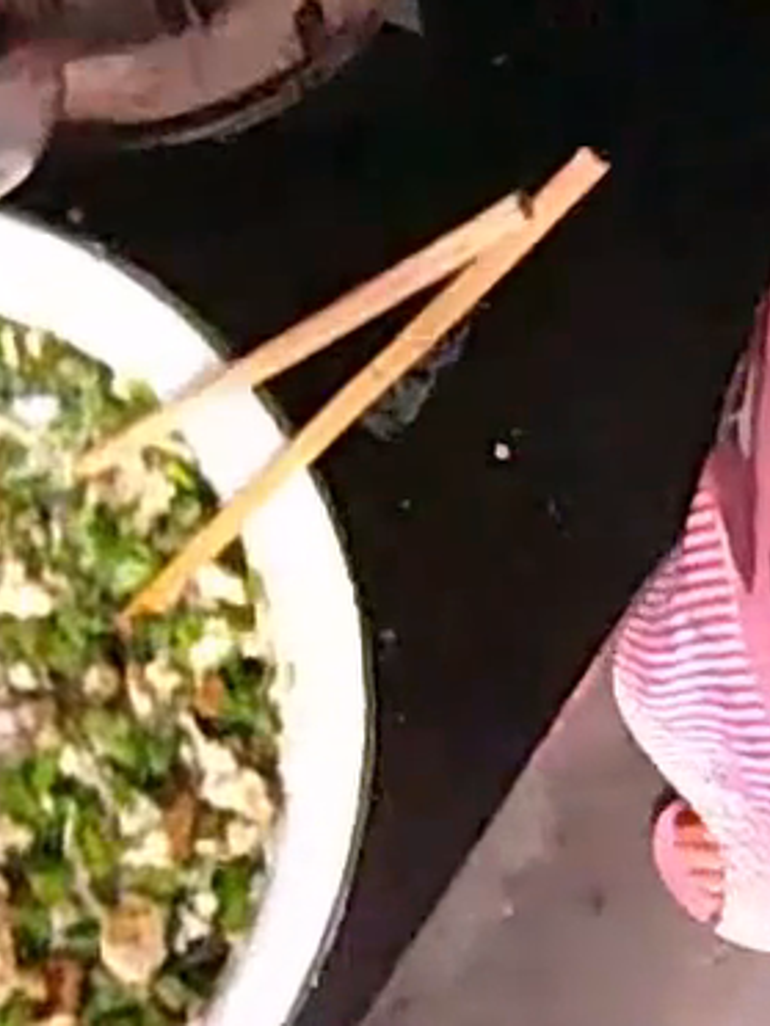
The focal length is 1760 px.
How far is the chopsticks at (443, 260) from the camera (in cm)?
43.3
